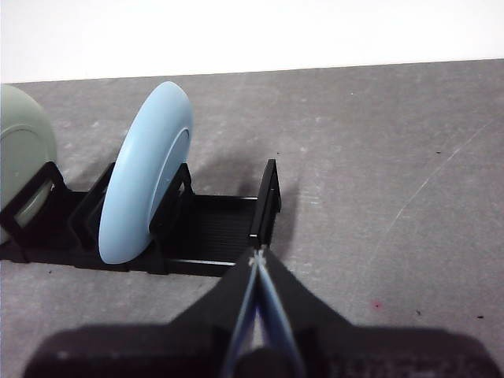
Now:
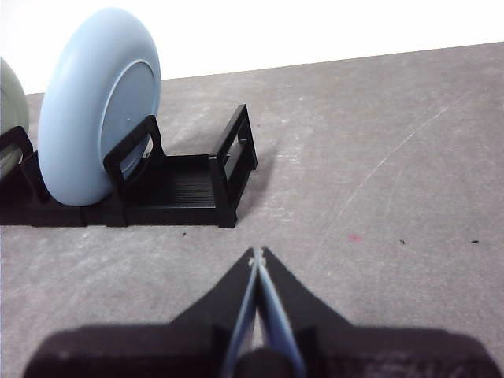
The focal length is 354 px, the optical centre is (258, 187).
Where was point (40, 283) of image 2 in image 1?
hidden
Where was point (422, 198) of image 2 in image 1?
[436, 263]
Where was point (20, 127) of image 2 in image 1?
[52, 162]
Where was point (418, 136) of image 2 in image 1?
[432, 184]
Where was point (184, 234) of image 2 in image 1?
hidden
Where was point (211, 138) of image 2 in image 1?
[233, 166]
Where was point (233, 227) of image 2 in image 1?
hidden
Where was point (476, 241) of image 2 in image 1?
[482, 316]
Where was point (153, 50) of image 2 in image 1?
[190, 112]
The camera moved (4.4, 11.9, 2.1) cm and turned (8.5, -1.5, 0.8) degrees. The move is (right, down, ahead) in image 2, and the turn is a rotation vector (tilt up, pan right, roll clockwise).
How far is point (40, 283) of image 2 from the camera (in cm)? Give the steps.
Match in image 1: hidden, so can't triangulate
Depth ~ 31.6 cm
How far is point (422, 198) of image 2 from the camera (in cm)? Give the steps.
Match in image 1: (436, 263)
Lens distortion: small
Without the rotation = (436, 263) rotated by (-8.5, 1.5, -0.8) degrees = (458, 319)
Disparity in y = 319 - 198 = 121 px
Pixels from centre = 319 - 187 = 132 px
Depth = (focal length * move down - pixels from centre * move ahead) / disparity = (354 * 11.9 - 132 * 2.1) / 121 = (4212.6 - 277.2) / 121 = 3935.4 / 121 = 32.5 cm
